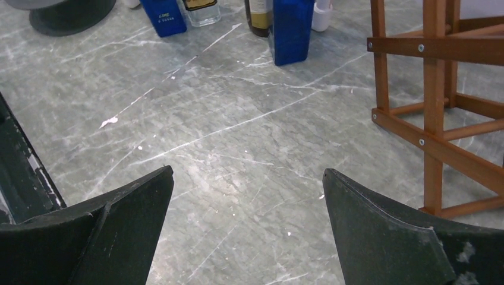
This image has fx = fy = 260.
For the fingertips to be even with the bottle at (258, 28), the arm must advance 0.384 m.
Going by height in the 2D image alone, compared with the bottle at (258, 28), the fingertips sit lower.
